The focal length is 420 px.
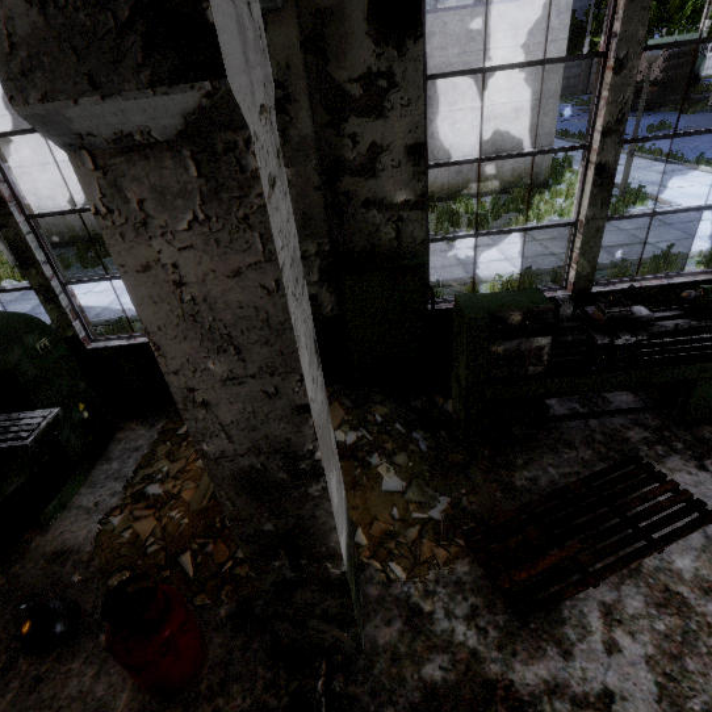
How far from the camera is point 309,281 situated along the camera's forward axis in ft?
15.3

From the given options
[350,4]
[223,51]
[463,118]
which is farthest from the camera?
[463,118]

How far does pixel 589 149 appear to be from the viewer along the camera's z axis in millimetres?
4386

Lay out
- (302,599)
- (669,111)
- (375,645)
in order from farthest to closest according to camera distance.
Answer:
(669,111) > (375,645) > (302,599)

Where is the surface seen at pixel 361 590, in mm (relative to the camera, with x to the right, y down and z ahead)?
(48, 1893, 3335)

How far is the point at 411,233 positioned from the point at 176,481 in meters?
3.72

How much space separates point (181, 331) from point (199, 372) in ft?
0.60

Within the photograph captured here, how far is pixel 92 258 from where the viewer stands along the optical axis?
12.2 m

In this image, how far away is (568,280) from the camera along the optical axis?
5.14 metres

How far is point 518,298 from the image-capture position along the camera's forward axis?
3926 mm

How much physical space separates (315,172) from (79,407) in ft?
12.4

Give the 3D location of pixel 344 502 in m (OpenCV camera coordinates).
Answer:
(-0.07, 0.97, 2.76)

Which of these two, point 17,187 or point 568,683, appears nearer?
point 568,683

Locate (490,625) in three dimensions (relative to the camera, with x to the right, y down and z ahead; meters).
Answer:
(0.98, 1.97, 3.02)

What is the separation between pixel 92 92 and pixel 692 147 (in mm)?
22610

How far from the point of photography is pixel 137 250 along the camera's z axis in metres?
1.39

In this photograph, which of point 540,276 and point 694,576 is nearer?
point 694,576

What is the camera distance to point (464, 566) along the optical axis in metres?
3.41

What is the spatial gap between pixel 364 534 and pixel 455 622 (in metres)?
0.99

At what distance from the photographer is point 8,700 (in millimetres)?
2937

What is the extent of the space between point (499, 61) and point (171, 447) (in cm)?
1346

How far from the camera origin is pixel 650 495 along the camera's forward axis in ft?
12.0

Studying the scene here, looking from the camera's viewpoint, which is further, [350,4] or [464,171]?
[464,171]
